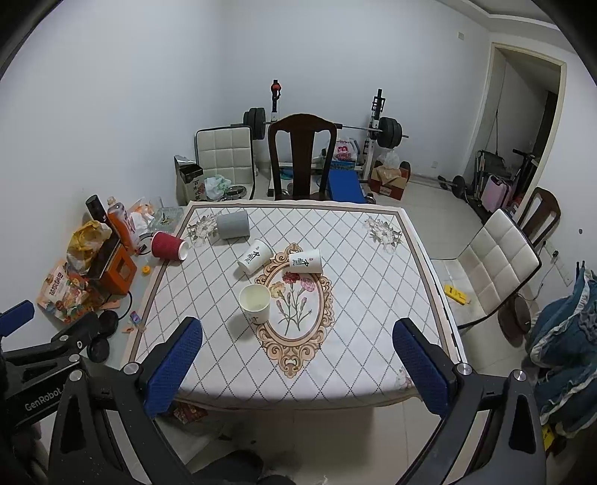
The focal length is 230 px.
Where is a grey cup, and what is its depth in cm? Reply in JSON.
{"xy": [233, 225], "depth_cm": 70.9}
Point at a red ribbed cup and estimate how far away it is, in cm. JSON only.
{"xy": [169, 245], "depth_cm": 64.3}
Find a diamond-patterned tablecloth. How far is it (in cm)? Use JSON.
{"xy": [373, 269], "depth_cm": 68.9}
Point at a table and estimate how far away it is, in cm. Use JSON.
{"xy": [373, 336], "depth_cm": 53.9}
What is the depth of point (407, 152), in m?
2.41
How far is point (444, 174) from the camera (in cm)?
260.5
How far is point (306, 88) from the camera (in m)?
1.88
